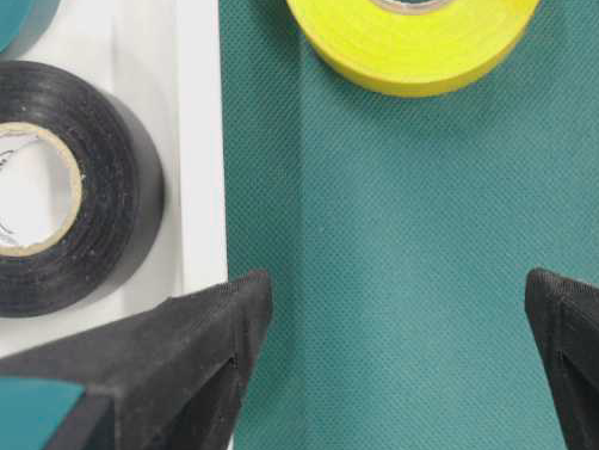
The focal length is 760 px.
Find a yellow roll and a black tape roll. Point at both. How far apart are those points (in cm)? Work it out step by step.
Yellow roll: pixel (396, 48), depth ≈ 20.5 cm
Black tape roll: pixel (107, 240), depth ≈ 20.1 cm
Difference in the image plane ≈ 9.3 cm
Depth difference = 20.5 - 20.1 = 0.4 cm
Straight-line distance = sqrt(difference in the image plane^2 + depth difference^2) = sqrt(9.3^2 + 0.4^2) = 9.3 cm
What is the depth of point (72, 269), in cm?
20.2
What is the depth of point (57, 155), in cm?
22.0
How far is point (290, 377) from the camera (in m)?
0.223
